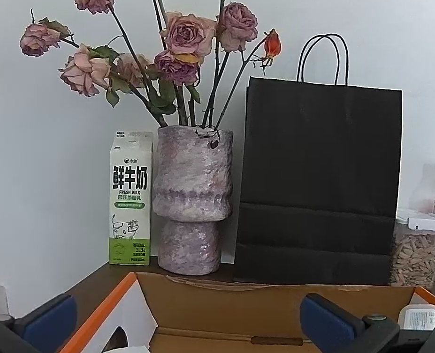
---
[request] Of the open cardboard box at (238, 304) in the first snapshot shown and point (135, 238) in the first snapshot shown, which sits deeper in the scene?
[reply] Farther: point (135, 238) in the first snapshot shown
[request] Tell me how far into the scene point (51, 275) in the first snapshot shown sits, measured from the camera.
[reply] Point (51, 275) in the first snapshot shown sits about 72.8 centimetres away.
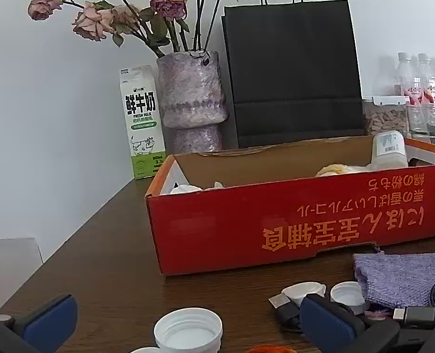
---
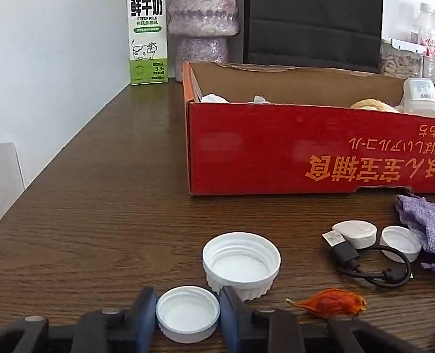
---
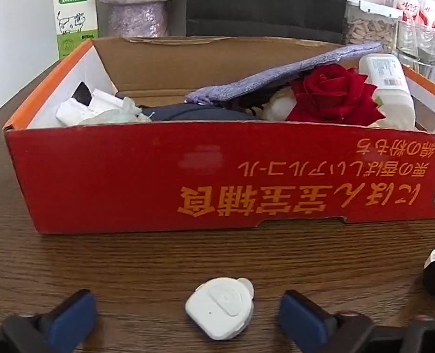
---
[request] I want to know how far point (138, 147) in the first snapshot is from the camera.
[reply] About 59.0 centimetres.
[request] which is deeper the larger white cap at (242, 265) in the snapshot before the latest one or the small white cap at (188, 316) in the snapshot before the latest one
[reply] My answer is the larger white cap.
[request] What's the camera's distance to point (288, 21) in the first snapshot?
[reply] The camera is 62.5 centimetres from point (288, 21) in the first snapshot.
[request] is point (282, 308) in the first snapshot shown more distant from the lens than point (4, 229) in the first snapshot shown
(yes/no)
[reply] no
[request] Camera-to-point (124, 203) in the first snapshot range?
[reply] 58.6 centimetres, roughly.
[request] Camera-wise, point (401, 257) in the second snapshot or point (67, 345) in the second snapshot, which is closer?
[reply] Point (67, 345) in the second snapshot is nearer the lens.
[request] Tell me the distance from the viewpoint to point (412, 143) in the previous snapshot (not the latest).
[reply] Its depth is about 25.2 centimetres.
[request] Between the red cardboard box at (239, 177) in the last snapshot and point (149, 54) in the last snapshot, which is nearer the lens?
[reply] The closer one is the red cardboard box at (239, 177) in the last snapshot.
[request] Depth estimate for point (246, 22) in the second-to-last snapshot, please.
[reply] 60.7 centimetres.
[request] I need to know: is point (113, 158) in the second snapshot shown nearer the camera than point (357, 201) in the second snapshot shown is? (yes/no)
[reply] no
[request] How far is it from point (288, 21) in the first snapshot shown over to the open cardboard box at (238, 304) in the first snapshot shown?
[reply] About 52.6 centimetres, straight-line.
